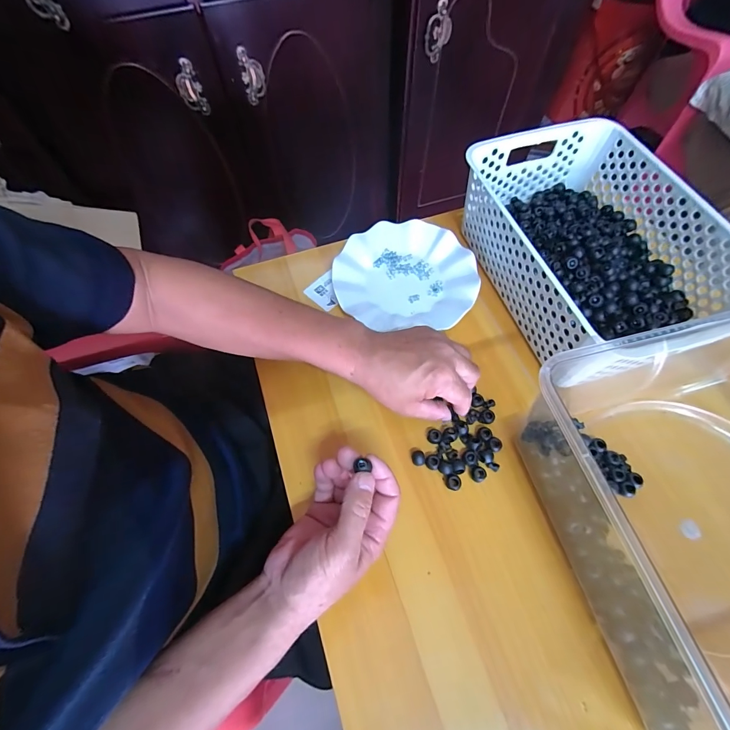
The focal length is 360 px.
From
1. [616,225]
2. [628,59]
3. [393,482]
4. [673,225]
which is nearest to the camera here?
[393,482]

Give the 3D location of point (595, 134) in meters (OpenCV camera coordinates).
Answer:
(0.292, -0.292, 0.451)

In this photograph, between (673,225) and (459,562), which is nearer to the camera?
(459,562)

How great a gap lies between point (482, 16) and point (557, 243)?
1.717ft

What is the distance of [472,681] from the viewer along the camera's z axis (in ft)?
0.98

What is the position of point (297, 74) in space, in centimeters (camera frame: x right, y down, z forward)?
(-13.0, -55.8, 68.2)

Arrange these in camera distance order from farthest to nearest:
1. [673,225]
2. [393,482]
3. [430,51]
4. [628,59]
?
[628,59] → [430,51] → [673,225] → [393,482]

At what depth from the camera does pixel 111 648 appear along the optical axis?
217mm

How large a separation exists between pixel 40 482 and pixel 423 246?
0.46m

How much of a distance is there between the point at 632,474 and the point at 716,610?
12.1 centimetres

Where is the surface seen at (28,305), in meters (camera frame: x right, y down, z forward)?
(-0.224, -0.040, 0.236)

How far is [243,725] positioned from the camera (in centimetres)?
30.8

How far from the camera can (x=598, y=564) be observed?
0.30m

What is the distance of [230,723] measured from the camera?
30.4cm

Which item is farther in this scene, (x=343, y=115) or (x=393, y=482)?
(x=343, y=115)

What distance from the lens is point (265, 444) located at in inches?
17.55

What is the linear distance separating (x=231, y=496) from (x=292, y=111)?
0.76 m

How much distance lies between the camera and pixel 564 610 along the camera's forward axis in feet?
1.05

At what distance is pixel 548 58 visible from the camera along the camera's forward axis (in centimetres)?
78.2

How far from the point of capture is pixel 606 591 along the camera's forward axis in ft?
0.94

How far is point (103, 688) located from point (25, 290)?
252mm

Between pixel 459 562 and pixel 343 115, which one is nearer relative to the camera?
pixel 459 562

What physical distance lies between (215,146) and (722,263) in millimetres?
905
